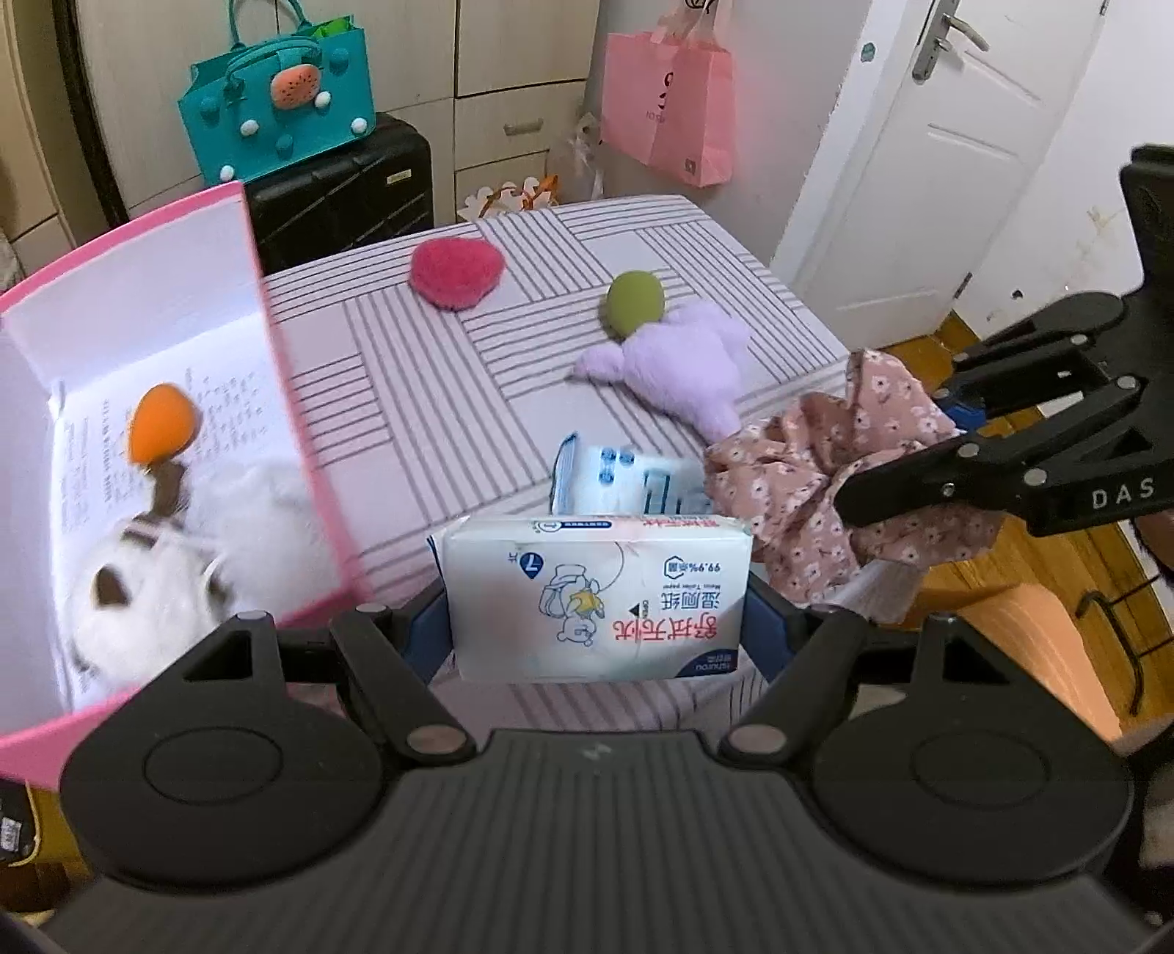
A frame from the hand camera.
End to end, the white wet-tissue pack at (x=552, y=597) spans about 0.074 m.
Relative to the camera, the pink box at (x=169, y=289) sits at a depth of 0.272 m.
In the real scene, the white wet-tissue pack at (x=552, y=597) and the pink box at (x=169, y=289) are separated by 0.340 m, point to point.
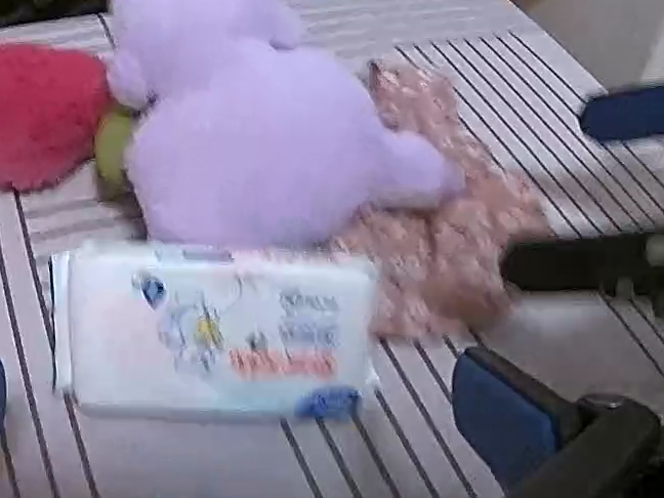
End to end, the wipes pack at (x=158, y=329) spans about 0.083 m.
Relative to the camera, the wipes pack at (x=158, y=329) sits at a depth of 0.194 m.
